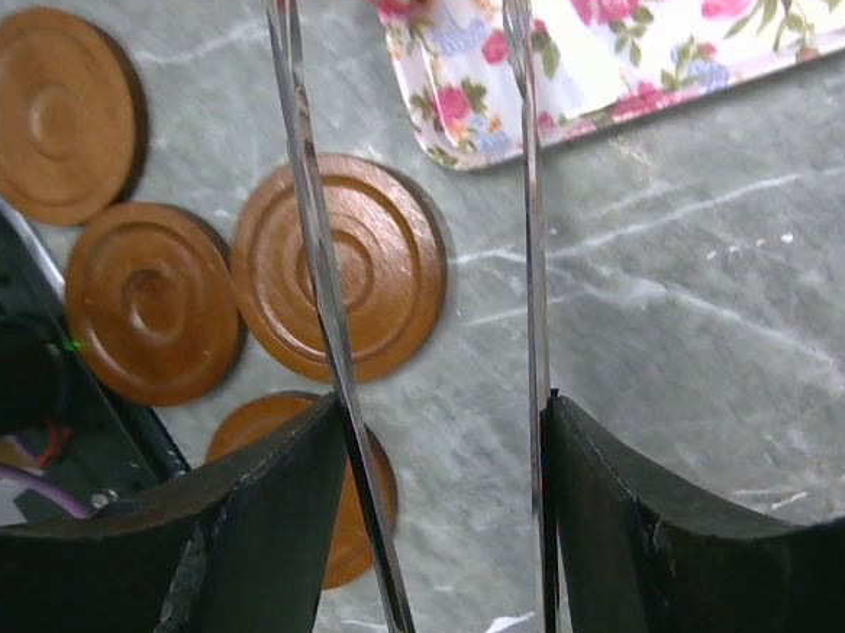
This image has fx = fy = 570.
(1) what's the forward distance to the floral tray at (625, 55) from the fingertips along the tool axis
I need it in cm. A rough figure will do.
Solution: 16
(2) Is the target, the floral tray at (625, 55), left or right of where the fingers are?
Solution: right
